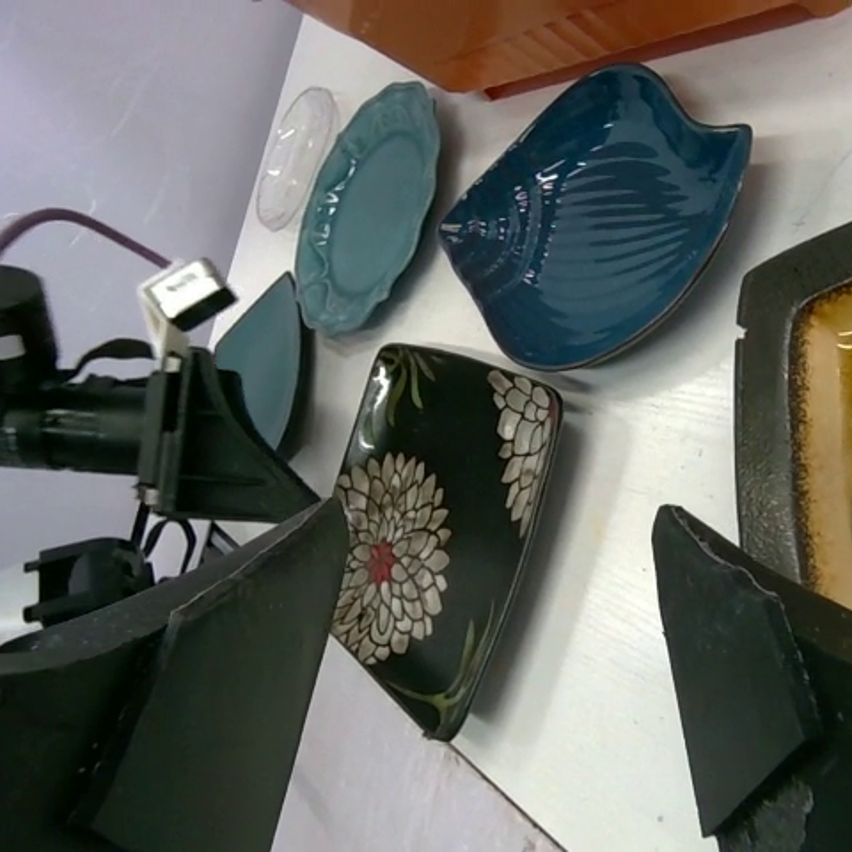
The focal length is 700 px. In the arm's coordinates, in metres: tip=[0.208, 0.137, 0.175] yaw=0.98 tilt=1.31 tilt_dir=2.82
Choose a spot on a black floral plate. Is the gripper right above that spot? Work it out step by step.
Black floral plate: pixel (441, 487)
Spot straight below the gripper: (820, 575)
Gap right in the image ~ -0.221 m
Gap up in the image ~ 0.069 m
Image right, in the arm's axes = (cos(yaw), sin(yaw)) = (cos(0.98), sin(0.98)) = (0.557, 0.830)
Image up, in the arm's axes = (-sin(yaw), cos(yaw)) = (-0.830, 0.557)
Move = gap right * image right + gap up * image up = -0.221 * (0.557, 0.830) + 0.069 * (-0.830, 0.557) = (-0.180, -0.145) m
New position = tip + move = (0.208, 0.137) + (-0.180, -0.145) = (0.028, -0.008) m
Length of the move = sqrt((-0.180)**2 + (-0.145)**2) = 0.231 m
Lined up (within 0.02 m)? 0.231 >= 0.02, so no
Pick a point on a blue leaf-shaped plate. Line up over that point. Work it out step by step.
Blue leaf-shaped plate: pixel (590, 229)
Spot straight below the gripper: (820, 575)
Gap right in the image ~ -0.096 m
Gap up in the image ~ 0.188 m
Image right, in the arm's axes = (cos(yaw), sin(yaw)) = (cos(0.98), sin(0.98)) = (0.557, 0.830)
Image up, in the arm's axes = (-sin(yaw), cos(yaw)) = (-0.830, 0.557)
Move = gap right * image right + gap up * image up = -0.096 * (0.557, 0.830) + 0.188 * (-0.830, 0.557) = (-0.210, 0.025) m
New position = tip + move = (0.208, 0.137) + (-0.210, 0.025) = (-0.002, 0.162) m
Length of the move = sqrt((-0.210)**2 + 0.025**2) = 0.211 m
Lined up before the move (within 0.02 m)? 0.211 >= 0.02, so no
